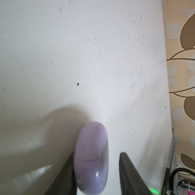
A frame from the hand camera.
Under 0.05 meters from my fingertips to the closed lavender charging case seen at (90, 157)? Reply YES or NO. YES
